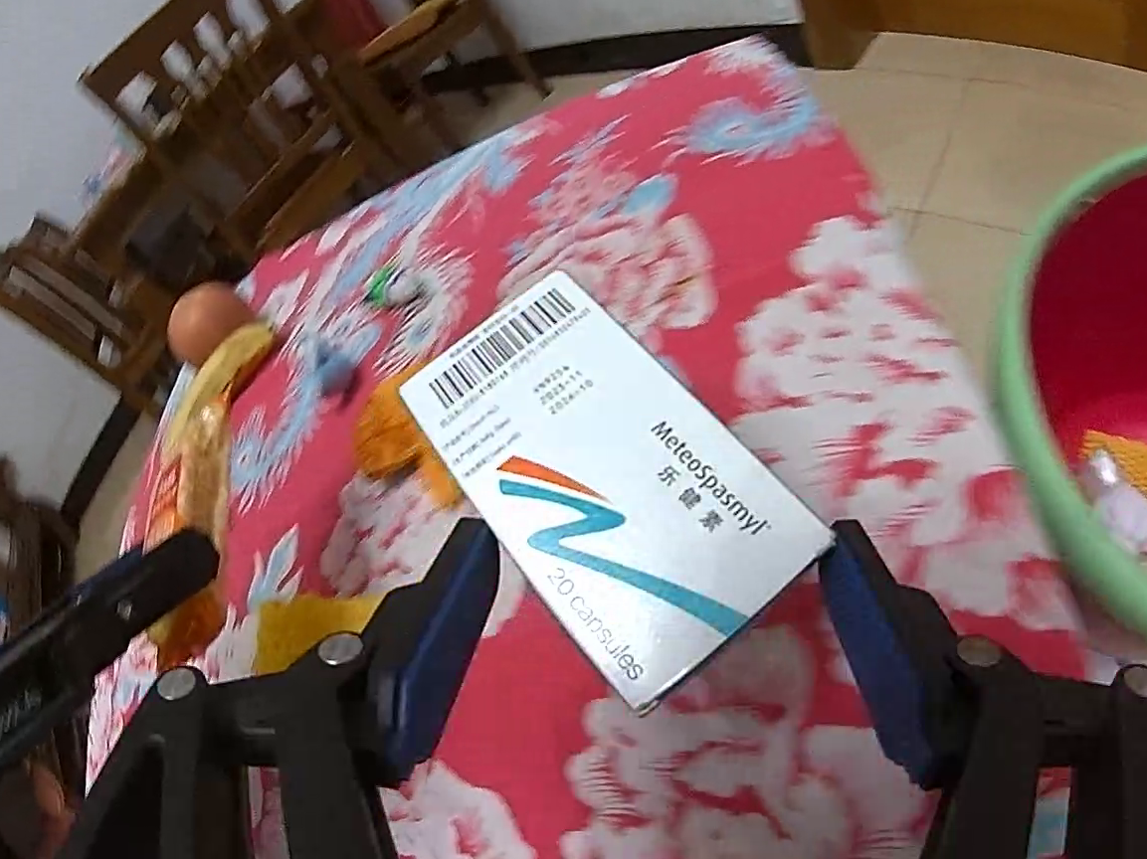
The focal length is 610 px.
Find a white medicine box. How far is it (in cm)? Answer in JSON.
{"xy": [616, 470], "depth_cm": 11.4}
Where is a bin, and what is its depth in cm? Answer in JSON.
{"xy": [1034, 401], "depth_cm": 18.8}
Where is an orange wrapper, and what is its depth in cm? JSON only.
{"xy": [392, 435], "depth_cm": 24.3}
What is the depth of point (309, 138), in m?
1.023
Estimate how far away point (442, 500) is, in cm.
23.4
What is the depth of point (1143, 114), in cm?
88.7
